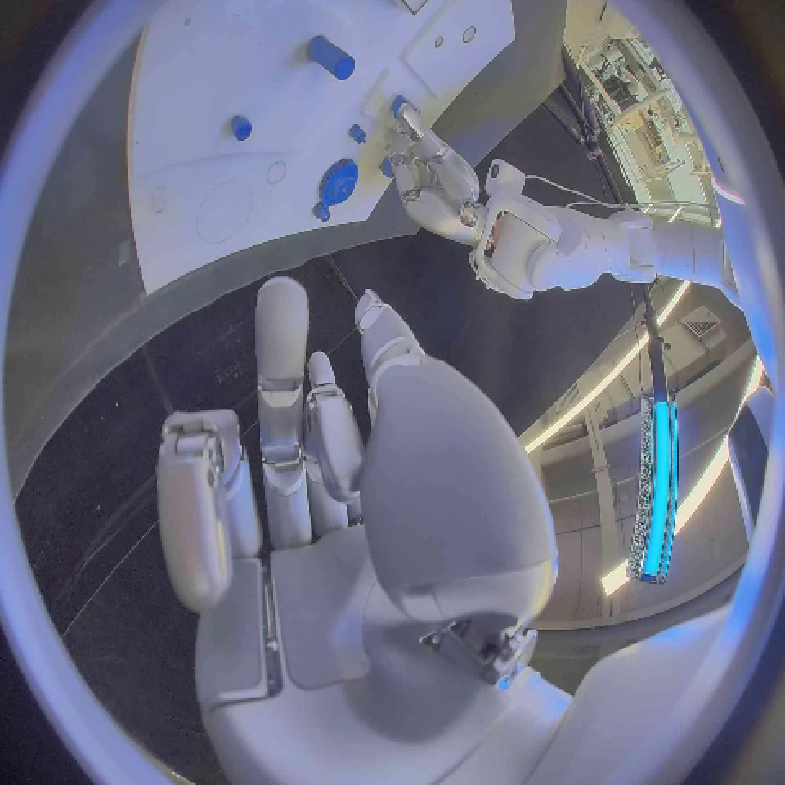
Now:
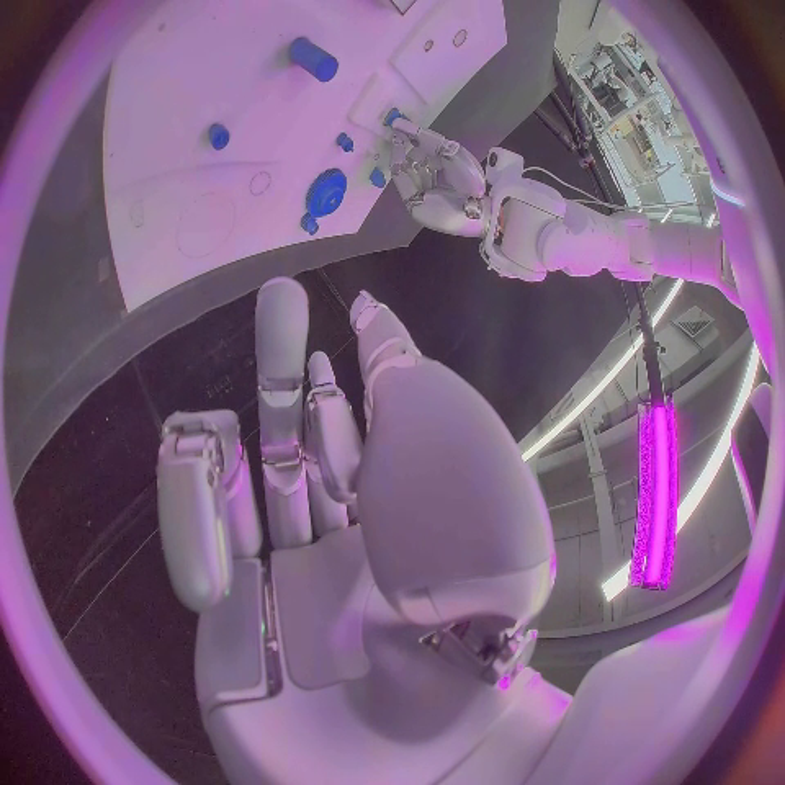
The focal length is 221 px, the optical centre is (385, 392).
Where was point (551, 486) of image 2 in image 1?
[555, 479]
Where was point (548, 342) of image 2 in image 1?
[554, 334]
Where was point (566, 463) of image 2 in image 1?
[570, 457]
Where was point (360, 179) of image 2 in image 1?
[371, 169]
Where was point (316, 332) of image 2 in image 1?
[323, 320]
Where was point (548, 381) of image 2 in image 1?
[553, 373]
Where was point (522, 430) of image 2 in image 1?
[526, 421]
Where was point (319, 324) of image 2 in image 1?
[327, 310]
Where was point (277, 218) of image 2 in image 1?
[291, 206]
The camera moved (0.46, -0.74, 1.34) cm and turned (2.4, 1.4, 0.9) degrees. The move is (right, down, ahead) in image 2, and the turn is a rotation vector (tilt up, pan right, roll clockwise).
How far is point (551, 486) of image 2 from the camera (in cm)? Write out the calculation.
Same point in image 1: (555, 479)
Lens distortion: too large to triangulate
Depth by eye ≈ 227.4 cm
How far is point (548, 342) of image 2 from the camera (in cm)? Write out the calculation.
Same point in image 1: (554, 334)
Lens distortion: too large to triangulate
Depth by eye ≈ 95.4 cm
